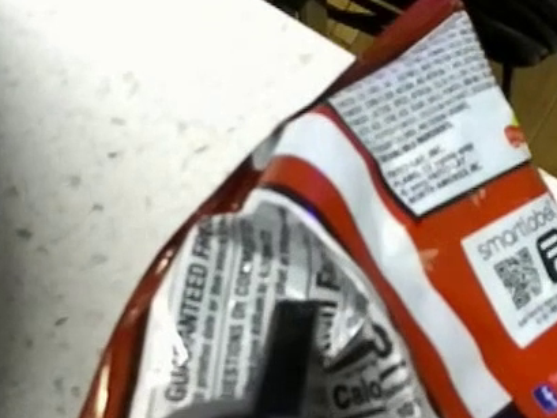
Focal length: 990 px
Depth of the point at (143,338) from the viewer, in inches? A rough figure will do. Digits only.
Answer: 7
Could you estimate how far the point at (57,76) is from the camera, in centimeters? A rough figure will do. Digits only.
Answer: 23
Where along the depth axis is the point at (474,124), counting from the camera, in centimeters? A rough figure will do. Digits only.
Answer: 20
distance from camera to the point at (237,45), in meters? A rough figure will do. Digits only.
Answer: 0.23
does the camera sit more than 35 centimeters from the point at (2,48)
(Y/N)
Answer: N
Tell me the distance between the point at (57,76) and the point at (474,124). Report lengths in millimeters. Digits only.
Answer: 94
